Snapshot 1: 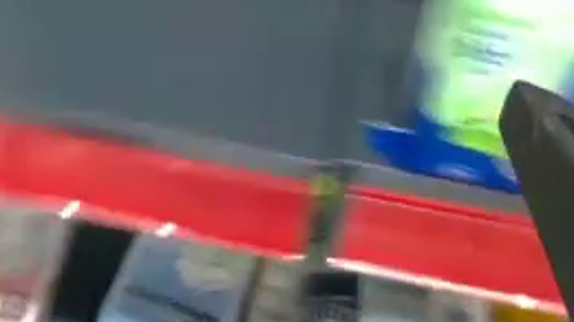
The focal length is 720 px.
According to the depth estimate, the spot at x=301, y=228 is 348 millimeters from the camera.
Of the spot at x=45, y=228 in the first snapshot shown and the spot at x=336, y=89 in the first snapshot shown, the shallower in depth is the spot at x=336, y=89 in the first snapshot shown.
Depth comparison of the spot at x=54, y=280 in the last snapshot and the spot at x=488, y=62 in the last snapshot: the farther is the spot at x=54, y=280 in the last snapshot.
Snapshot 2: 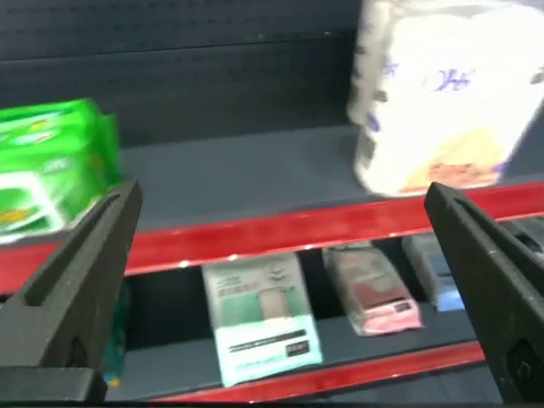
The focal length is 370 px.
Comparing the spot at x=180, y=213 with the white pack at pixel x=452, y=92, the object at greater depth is the spot at x=180, y=213.
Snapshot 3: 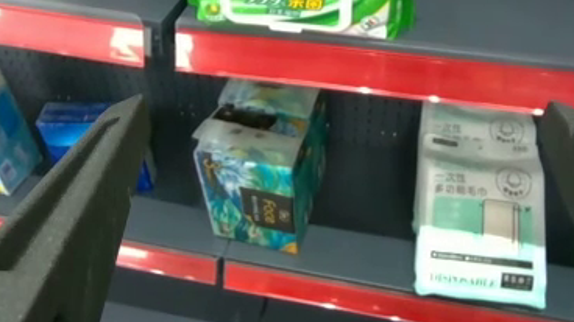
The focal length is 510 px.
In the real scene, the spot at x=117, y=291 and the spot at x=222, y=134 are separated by 597 millimeters, point to point.
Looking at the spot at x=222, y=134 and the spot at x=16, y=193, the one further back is the spot at x=16, y=193.
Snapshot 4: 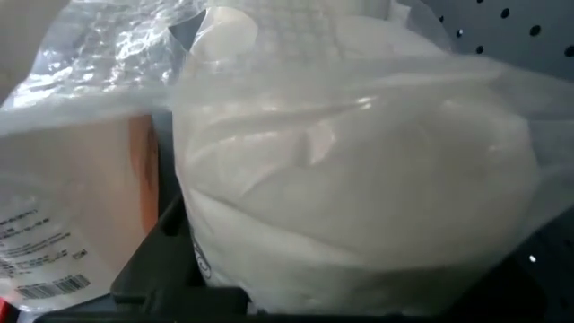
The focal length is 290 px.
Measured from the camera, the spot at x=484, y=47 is 203 millimeters away.
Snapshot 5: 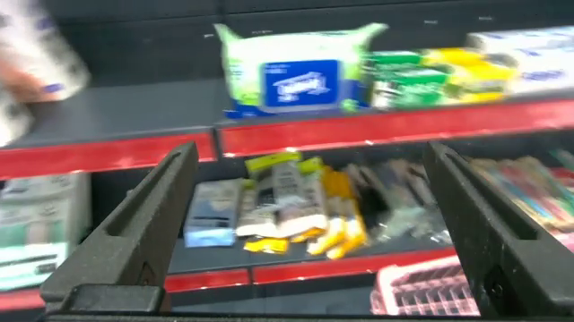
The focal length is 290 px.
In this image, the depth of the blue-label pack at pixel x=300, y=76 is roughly 373 millimeters.
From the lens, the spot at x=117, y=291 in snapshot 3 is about 1083 millimeters away.
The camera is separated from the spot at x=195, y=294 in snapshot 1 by 711 millimeters.
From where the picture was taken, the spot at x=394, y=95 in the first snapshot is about 374 millimeters away.
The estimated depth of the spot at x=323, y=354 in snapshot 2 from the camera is 657 millimeters.
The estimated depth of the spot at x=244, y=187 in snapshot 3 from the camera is 661 millimeters.
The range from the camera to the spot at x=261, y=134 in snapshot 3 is 648 millimeters.
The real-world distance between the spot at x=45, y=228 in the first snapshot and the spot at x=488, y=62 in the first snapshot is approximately 548 millimeters.
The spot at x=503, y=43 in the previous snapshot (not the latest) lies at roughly 190 millimeters from the camera.
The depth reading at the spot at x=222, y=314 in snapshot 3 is 1035 millimeters.
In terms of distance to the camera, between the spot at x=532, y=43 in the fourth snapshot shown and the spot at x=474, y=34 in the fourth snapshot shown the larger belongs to the spot at x=474, y=34 in the fourth snapshot shown.
